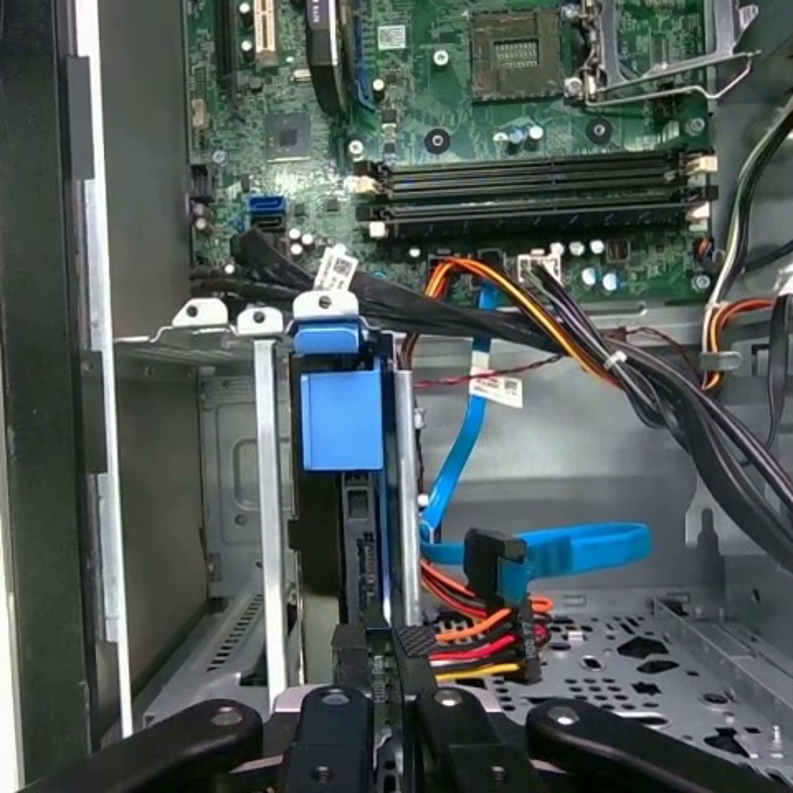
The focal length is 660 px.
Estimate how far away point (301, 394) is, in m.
0.17
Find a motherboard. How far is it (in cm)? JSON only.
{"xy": [410, 132], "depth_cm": 31.1}
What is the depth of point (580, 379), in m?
0.32
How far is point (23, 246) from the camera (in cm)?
16.4
